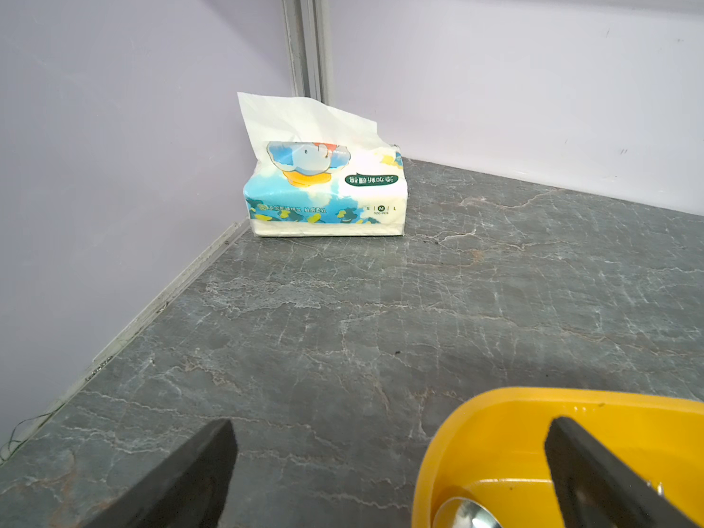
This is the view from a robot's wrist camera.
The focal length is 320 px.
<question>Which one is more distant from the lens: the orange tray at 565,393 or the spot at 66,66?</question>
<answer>spot at 66,66</answer>
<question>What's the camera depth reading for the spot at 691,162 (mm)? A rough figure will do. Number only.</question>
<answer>318</answer>
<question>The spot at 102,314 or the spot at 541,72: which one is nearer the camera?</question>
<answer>spot at 102,314</answer>
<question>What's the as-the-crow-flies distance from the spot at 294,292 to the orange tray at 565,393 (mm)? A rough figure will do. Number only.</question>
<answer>198</answer>
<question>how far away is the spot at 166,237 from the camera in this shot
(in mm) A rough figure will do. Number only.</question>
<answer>311</answer>
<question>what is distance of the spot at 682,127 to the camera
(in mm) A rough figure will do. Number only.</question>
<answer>306</answer>
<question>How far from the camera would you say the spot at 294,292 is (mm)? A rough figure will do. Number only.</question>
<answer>269</answer>
